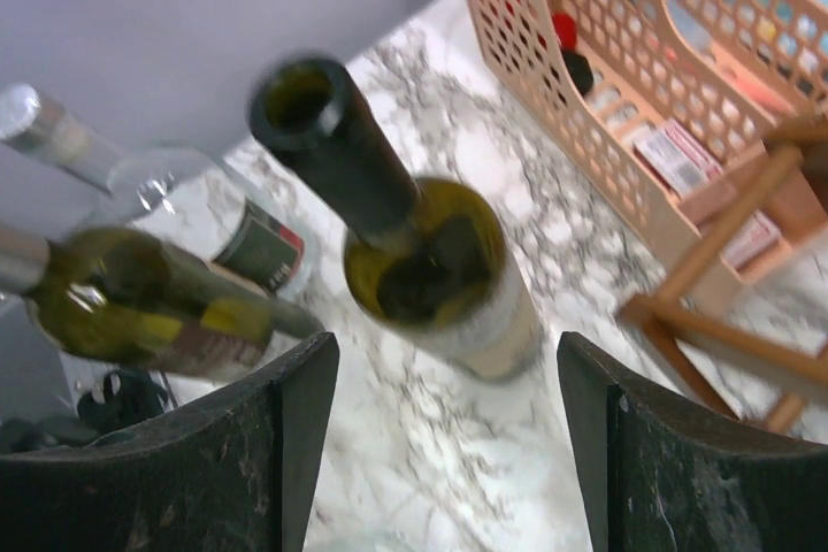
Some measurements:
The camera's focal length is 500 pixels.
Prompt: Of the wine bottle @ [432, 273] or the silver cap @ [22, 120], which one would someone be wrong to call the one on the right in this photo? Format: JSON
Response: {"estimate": "the silver cap"}

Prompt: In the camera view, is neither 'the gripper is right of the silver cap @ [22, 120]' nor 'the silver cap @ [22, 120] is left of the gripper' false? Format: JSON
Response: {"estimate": "yes"}

